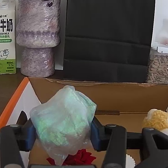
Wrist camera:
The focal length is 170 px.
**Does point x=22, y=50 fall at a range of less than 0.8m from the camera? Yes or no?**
yes

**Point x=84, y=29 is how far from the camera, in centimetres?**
45.6

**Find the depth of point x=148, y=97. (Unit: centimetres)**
35.2

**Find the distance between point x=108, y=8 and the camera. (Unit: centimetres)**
44.1

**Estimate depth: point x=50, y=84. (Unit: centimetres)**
32.4

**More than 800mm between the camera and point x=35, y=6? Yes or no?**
no

